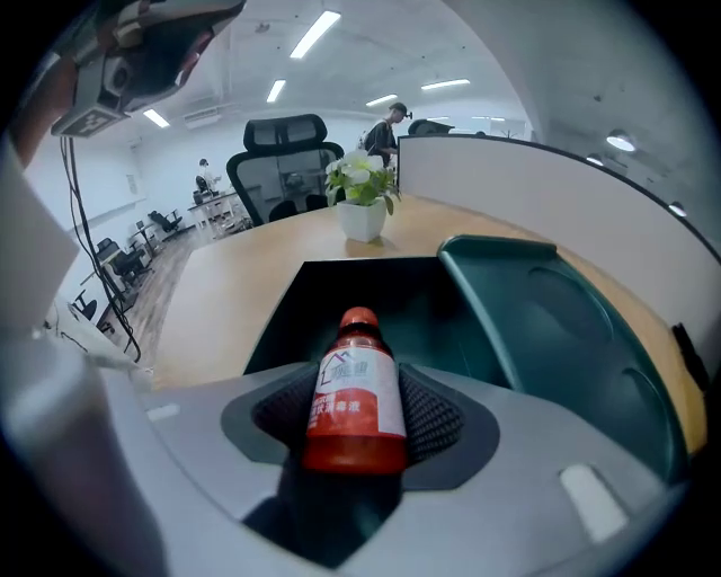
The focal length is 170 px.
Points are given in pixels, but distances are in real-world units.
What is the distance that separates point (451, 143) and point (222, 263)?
772 millimetres

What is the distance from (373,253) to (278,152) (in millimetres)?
692

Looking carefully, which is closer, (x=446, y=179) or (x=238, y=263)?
(x=238, y=263)

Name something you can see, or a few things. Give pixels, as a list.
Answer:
- open dark green box (281,310)
- white label (357,384)

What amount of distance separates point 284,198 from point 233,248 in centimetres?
38.7

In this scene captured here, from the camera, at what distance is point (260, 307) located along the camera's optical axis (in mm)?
232

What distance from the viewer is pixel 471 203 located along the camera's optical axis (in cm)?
48.8

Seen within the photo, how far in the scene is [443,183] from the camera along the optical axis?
53.4cm

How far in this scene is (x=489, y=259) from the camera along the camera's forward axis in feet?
0.41

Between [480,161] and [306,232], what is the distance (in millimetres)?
567

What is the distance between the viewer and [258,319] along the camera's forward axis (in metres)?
0.21

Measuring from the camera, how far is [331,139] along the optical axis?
446.1cm

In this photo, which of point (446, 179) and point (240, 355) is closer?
point (240, 355)

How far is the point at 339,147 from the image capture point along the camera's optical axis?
0.69m

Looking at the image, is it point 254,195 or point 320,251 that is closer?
point 320,251

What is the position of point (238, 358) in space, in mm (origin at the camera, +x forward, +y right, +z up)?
(168, -148, -92)

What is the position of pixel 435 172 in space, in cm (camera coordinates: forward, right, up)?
(53.9, 27.5, 40.8)

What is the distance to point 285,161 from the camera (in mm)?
619
